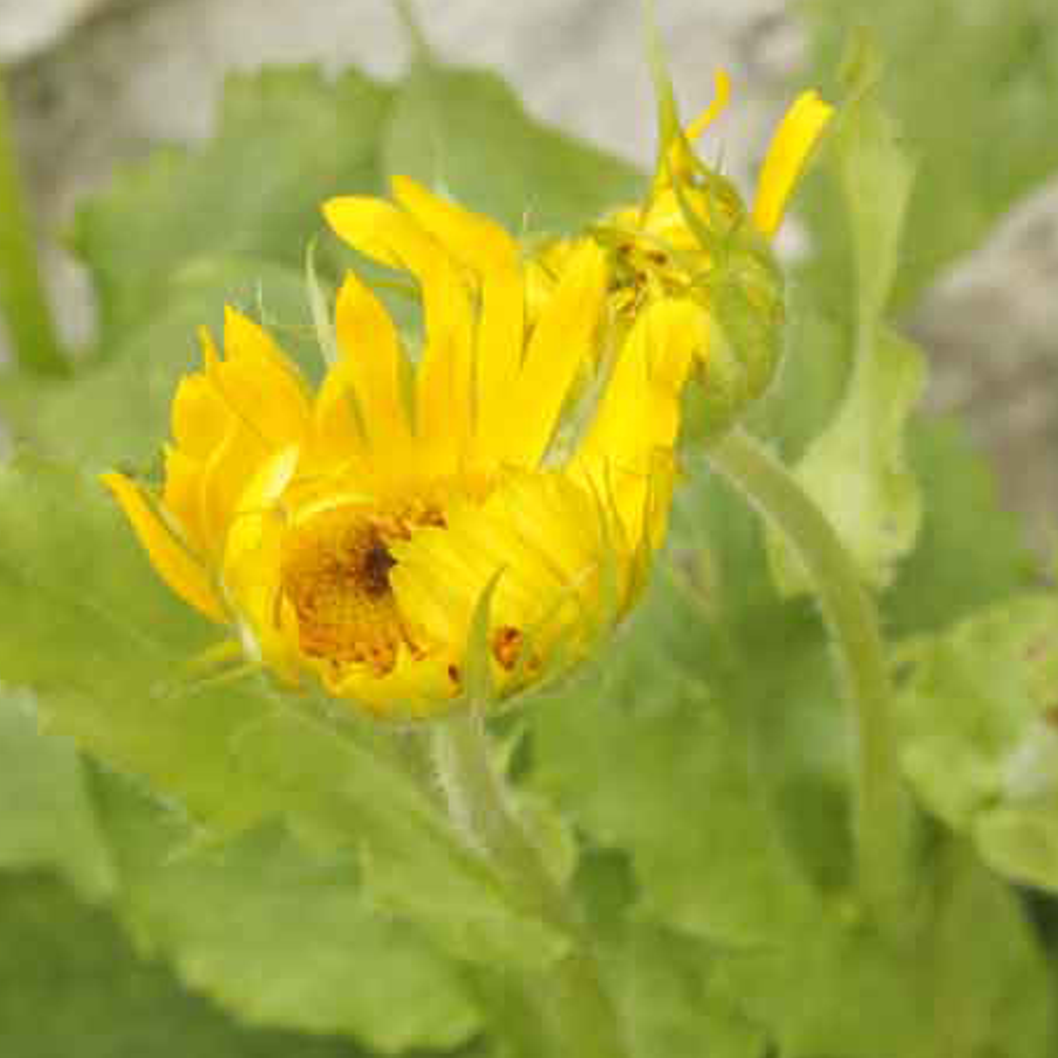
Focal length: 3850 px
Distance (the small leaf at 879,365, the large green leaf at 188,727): 6.5 centimetres
